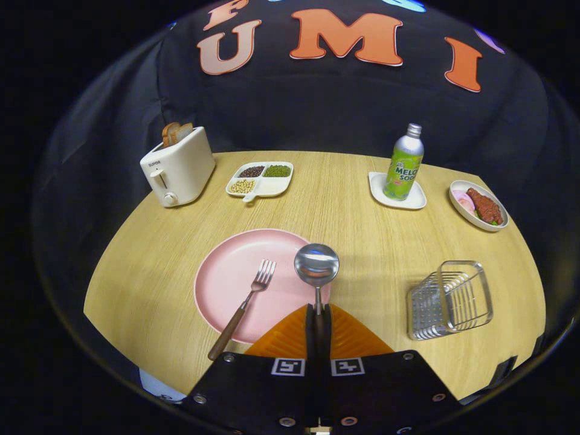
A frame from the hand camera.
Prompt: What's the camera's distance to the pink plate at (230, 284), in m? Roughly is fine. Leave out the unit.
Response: 0.27

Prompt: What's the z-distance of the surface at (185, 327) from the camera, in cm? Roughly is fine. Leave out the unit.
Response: 22

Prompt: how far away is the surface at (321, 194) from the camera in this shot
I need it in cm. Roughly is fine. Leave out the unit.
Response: 42

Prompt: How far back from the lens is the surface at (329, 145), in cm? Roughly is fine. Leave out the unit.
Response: 62

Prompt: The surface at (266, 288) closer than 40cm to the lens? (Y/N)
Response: Y.

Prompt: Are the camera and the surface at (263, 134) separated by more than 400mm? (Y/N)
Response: Y.

